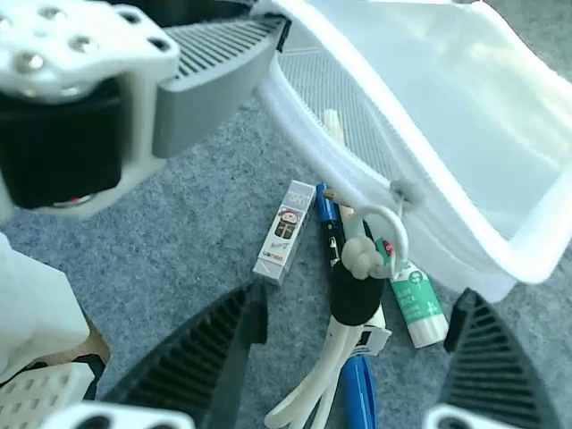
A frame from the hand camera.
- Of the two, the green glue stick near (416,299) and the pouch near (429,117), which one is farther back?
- The pouch, I'd say.
